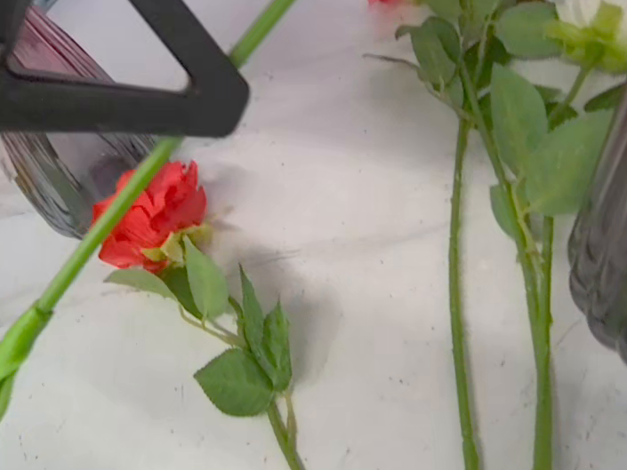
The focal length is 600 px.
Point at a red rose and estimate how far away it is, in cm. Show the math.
Location: (166, 209)
Edge pixels: (124, 268), (197, 176)
Size in pixels = √((197 − 124)² + (268 − 176)²) = 117 px
Actual size ≈ 7.3 cm
Depth = focal length × actual size ÷ size in pixels = 600 × 7.3 ÷ 117 = 37.4 cm
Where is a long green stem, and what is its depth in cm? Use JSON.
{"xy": [279, 427], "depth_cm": 31.1}
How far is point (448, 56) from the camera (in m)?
0.370
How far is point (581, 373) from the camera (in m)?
0.280
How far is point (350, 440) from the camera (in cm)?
30.0
